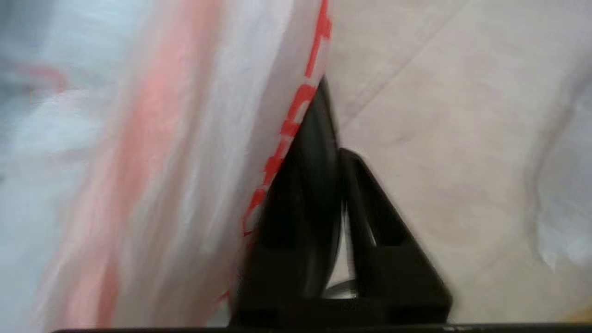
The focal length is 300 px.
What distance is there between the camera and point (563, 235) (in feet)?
1.255

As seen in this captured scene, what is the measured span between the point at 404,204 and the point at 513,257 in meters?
0.184

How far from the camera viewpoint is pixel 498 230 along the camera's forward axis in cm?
41.9

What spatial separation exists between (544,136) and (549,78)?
7.2cm

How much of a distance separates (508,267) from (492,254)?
34 millimetres

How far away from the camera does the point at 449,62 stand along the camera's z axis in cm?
36.7

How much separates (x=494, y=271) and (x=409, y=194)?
0.182 m

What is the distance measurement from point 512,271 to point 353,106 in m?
0.342

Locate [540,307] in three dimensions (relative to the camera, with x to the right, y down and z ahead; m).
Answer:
(0.373, 0.209, 0.450)

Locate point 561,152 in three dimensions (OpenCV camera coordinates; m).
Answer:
(0.326, -0.022, 0.361)

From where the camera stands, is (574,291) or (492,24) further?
(574,291)

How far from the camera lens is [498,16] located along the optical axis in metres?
0.354

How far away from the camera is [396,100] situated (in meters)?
0.381

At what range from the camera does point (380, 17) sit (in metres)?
0.358

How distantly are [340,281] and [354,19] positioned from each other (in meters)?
0.360

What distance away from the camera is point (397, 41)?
0.364m

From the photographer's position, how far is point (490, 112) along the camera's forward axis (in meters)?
0.380

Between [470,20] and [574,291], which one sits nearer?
[470,20]

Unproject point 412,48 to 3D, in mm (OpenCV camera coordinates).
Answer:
(144, -150, 365)

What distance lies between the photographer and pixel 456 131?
0.387 metres
